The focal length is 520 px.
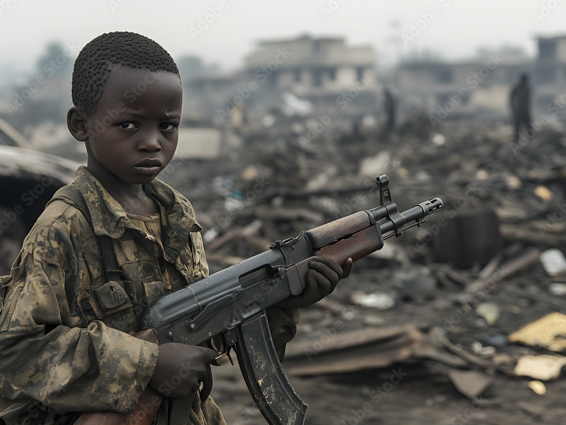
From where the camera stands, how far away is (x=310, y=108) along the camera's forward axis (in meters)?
40.2

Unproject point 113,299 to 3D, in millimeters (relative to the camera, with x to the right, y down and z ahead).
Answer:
(-451, 231, 1390)

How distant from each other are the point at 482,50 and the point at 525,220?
66.3 meters

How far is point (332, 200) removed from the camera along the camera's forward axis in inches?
373

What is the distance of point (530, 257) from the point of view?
6.84 meters

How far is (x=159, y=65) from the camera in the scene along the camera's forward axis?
1.41m

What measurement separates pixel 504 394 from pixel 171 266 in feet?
11.3

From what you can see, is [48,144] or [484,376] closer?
[484,376]

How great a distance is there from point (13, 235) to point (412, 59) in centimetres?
5983

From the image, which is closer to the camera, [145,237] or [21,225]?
[145,237]

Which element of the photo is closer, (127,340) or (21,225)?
(127,340)

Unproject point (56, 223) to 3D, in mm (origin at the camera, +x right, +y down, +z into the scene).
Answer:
(-571, 27, 1322)

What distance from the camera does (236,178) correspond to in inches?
566

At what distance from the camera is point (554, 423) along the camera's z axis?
11.8 feet

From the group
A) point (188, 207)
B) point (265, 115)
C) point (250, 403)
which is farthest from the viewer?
point (265, 115)

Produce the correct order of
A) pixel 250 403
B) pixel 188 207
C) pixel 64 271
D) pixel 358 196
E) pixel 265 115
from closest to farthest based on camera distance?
pixel 64 271, pixel 188 207, pixel 250 403, pixel 358 196, pixel 265 115

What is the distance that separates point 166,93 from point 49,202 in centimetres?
43

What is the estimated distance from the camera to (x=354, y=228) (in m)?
2.10

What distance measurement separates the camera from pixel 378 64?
157ft

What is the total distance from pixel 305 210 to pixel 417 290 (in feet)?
9.02

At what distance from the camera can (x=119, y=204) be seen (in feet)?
4.82

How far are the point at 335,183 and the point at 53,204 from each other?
11715 mm

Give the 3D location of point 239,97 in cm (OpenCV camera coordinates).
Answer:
(-317, -828, 3771)
